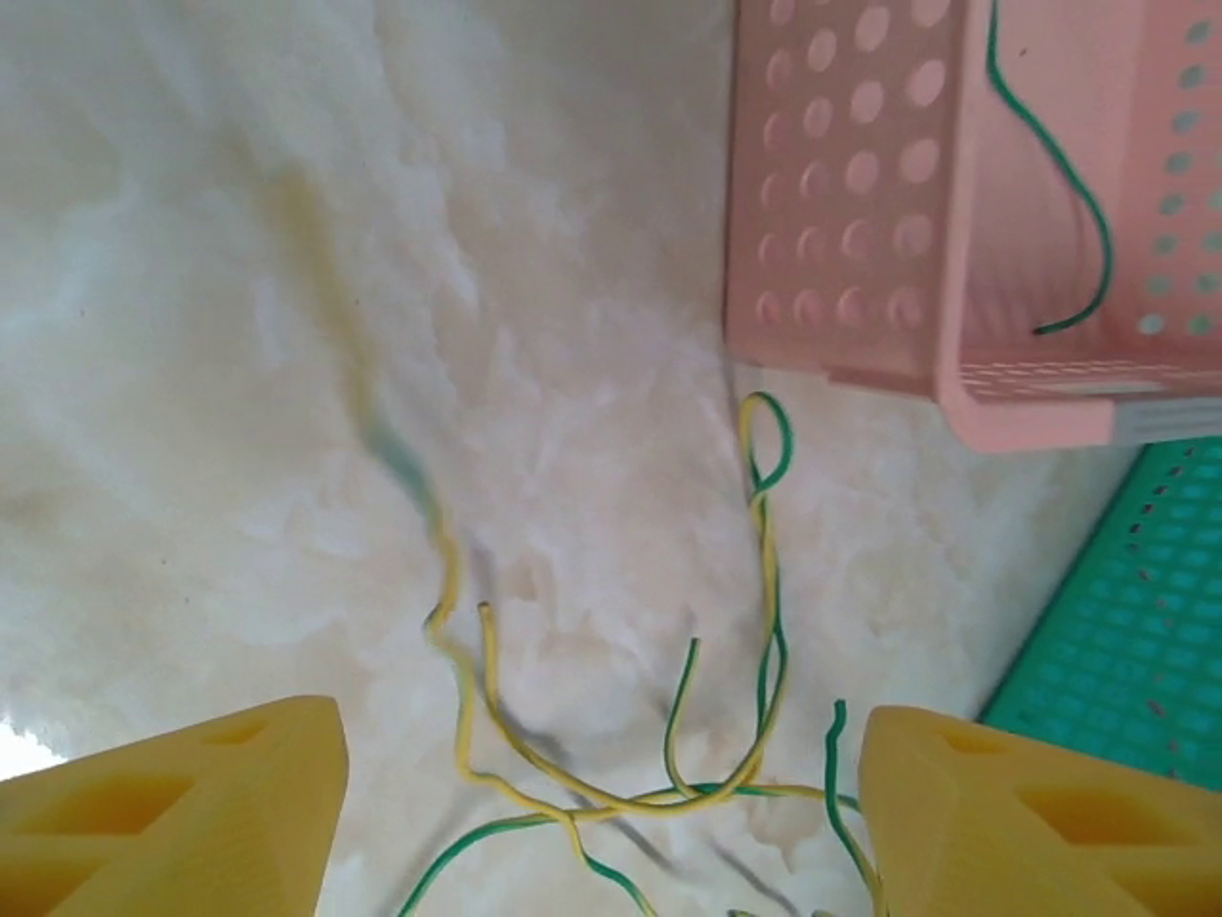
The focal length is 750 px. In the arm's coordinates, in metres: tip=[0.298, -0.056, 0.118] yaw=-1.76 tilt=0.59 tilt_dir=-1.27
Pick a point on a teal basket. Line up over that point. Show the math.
Teal basket: at (1114, 679)
Spot straight below the gripper: (381, 534)
Error right in the image ≈ 0.269 m
Error up in the image ≈ -0.084 m
Image right, in the arm's axes = (cos(yaw), sin(yaw)) = (cos(-1.76), sin(-1.76)) = (-0.188, -0.982)
Image up, in the arm's axes = (-sin(yaw), cos(yaw)) = (0.982, -0.188)
Move = error right * image right + error up * image up = 0.269 * (-0.188, -0.982) + (-0.084) * (0.982, -0.188) = (-0.133, -0.248) m
Target = tip + move = (0.298, -0.056) + (-0.133, -0.248) = (0.165, -0.304) m
Distance to move = sqrt((-0.133)^2 + (-0.248)^2) = 0.281 m
Lined up before moving (within 0.02 m)? 0.281 >= 0.02, so no
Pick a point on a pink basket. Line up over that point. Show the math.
Pink basket: at (909, 234)
Spot straight below the gripper: (381, 534)
Error right in the image ≈ 0.091 m
Error up in the image ≈ 0.070 m
Image right, in the arm's axes = (cos(yaw), sin(yaw)) = (cos(-1.76), sin(-1.76)) = (-0.188, -0.982)
Image up, in the arm's axes = (-sin(yaw), cos(yaw)) = (0.982, -0.188)
Move = error right * image right + error up * image up = 0.091 * (-0.188, -0.982) + 0.070 * (0.982, -0.188) = (0.052, -0.103) m
Target = tip + move = (0.298, -0.056) + (0.052, -0.103) = (0.350, -0.159) m
Distance to move = sqrt(0.052^2 + (-0.103)^2) = 0.115 m
Lined up before moving (within 0.02 m)? 0.115 >= 0.02, so no
